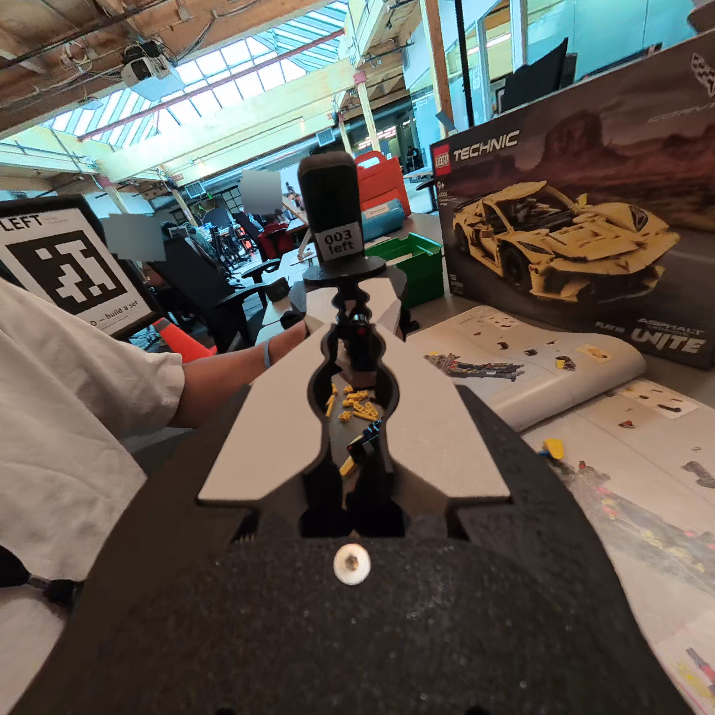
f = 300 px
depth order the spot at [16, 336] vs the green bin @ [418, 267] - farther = green bin @ [418, 267]
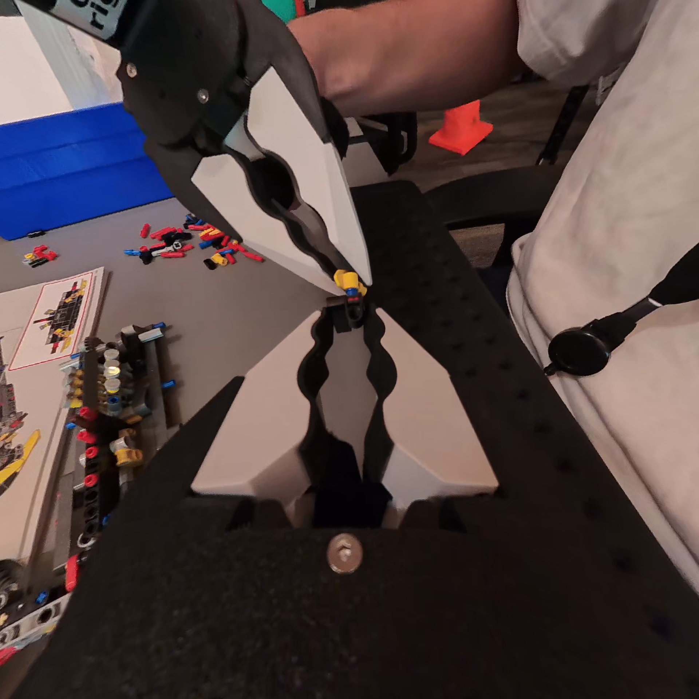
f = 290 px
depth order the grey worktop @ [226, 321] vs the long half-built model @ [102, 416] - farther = grey worktop
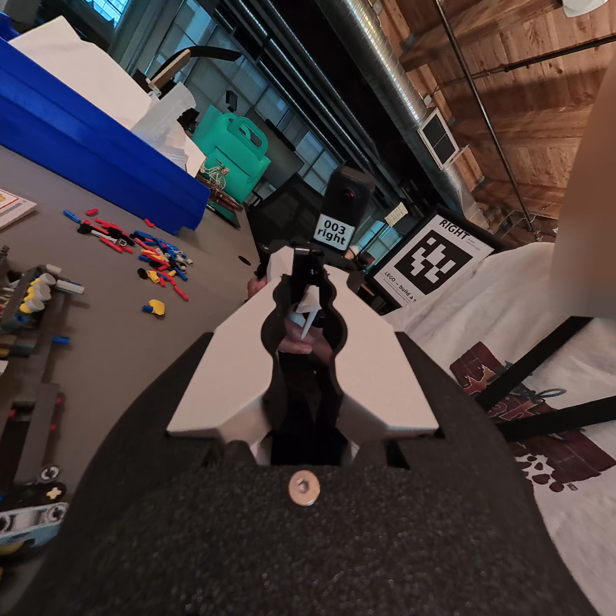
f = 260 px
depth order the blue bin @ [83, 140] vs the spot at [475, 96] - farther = spot at [475, 96]
